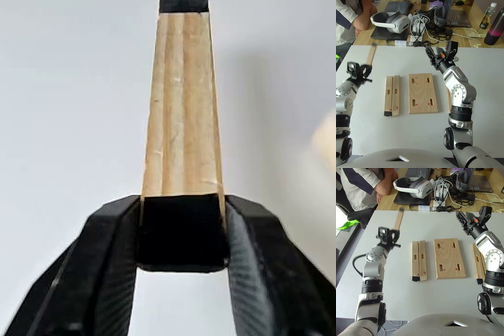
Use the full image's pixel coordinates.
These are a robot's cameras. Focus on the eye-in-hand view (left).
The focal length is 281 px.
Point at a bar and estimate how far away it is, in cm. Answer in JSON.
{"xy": [183, 103], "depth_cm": 11.8}
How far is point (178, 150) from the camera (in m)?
0.106
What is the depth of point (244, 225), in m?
0.074
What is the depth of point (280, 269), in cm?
6.0
